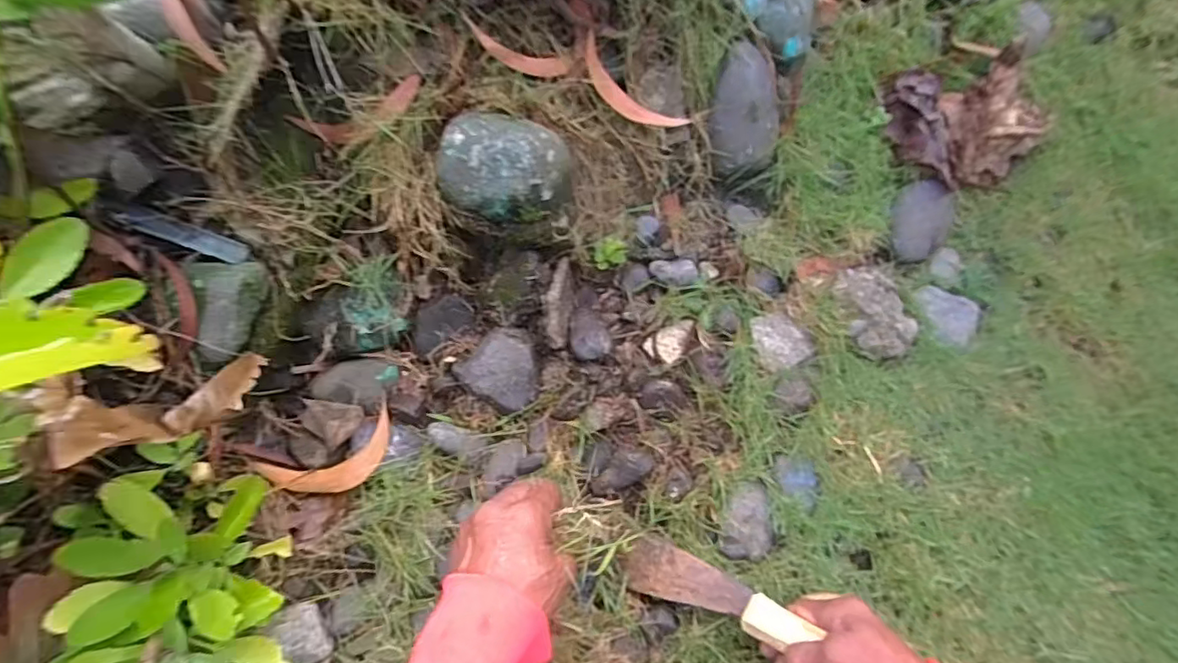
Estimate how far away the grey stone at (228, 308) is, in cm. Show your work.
Opposite edges: (217, 262), (217, 367)
Real size ~ 8.7 cm
Size in pixels = 367 - 262 = 105 px
Focal length ~ 590 px
Depth = focal length * real size / size in pixels = 590 * 8.7 / 105 = 48.9 cm
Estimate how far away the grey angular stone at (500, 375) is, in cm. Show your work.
Opposite edges: (468, 390), (527, 333)
Real size ~ 7.6 cm
Size in pixels = sqrt((527 - 468)**2 + (390 - 333)**2) = 82 px
Depth = focal length * real size / size in pixels = 590 * 7.6 / 82 = 54.7 cm
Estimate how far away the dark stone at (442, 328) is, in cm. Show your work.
Opposite edges: (411, 345), (472, 308)
Real size ~ 7.2 cm
Size in pixels = sqrt((472 - 411)**2 + (345 - 308)**2) = 71 px
Depth = focal length * real size / size in pixels = 590 * 7.2 / 71 = 59.8 cm
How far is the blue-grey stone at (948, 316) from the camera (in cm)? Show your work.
Opposite edges: (915, 297), (979, 320)
Real size ~ 6.8 cm
Size in pixels = sqrt((979 - 915)**2 + (320 - 297)**2) = 68 px
Depth = focal length * real size / size in pixels = 590 * 6.8 / 68 = 59.0 cm
